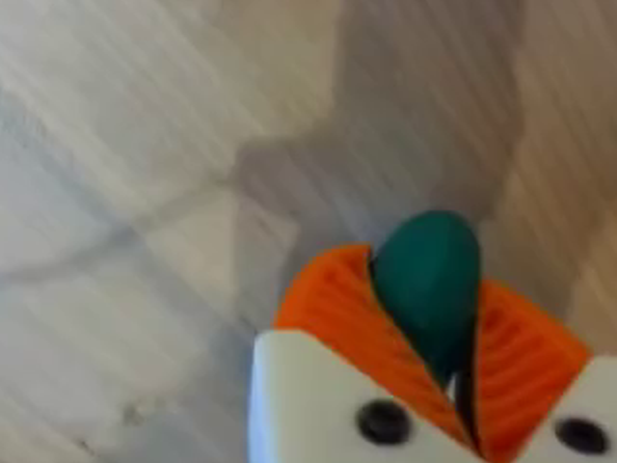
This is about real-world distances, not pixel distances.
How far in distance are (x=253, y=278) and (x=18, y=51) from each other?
0.096 m

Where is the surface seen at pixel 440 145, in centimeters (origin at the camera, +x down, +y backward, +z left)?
(-2.4, -20.1, -3.6)

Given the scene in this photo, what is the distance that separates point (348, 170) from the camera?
0.204 meters

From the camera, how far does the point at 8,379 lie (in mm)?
241

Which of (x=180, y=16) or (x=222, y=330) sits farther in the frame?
(x=222, y=330)

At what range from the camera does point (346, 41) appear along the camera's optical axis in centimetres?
18.3

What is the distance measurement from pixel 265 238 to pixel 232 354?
0.160 feet

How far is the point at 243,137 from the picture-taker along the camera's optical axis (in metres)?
0.196

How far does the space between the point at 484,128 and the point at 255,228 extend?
2.78 inches

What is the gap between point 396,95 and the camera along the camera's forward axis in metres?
0.192

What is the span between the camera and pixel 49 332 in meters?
0.230

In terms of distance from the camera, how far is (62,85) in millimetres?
184

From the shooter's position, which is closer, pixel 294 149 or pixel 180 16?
pixel 180 16

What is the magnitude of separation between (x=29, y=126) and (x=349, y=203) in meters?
0.094

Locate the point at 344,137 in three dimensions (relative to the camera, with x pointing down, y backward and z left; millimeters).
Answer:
(-26, -198, -10)

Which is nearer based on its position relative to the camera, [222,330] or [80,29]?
[80,29]

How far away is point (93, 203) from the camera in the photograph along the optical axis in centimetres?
20.4

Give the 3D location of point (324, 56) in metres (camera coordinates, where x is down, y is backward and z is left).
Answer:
(-0.045, -0.185, -0.004)

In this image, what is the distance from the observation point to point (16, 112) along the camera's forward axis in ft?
0.614

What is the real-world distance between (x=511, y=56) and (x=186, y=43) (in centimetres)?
8.4

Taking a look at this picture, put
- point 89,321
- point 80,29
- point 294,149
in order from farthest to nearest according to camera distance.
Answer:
point 89,321 > point 294,149 > point 80,29

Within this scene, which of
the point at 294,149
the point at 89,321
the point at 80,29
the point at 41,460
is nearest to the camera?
the point at 80,29

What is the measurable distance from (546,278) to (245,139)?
4.14 inches
